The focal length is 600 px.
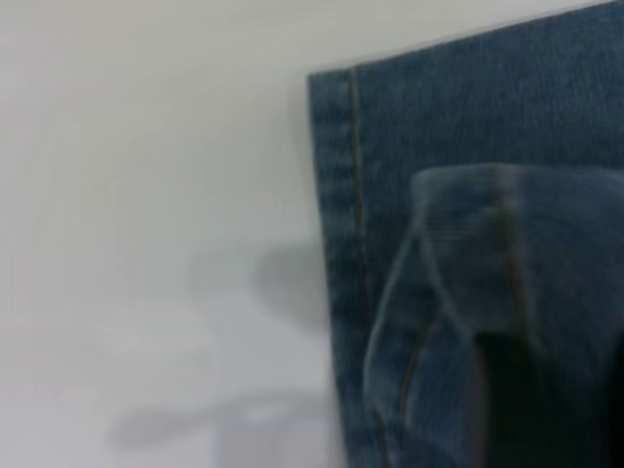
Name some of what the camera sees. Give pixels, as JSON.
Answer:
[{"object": "flat stitched hem", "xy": [341, 244]}]

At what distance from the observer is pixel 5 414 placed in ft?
0.65

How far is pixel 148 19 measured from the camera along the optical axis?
0.23 metres

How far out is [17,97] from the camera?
225 mm

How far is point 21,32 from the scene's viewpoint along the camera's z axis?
23.1 centimetres
